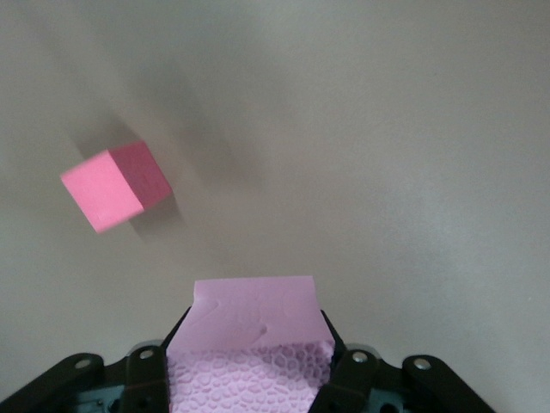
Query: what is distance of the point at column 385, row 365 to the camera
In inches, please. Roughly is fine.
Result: That's 5 inches.
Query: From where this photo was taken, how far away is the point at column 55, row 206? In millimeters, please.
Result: About 382 millimeters from the camera.
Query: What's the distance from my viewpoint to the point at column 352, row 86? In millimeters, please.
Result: The point at column 352, row 86 sits about 296 millimeters away.
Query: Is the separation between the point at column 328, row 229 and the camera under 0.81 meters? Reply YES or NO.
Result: YES
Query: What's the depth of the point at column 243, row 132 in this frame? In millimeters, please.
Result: Depth: 323 millimeters.
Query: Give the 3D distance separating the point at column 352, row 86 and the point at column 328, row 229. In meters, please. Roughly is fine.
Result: Roughly 0.14 meters in a straight line.
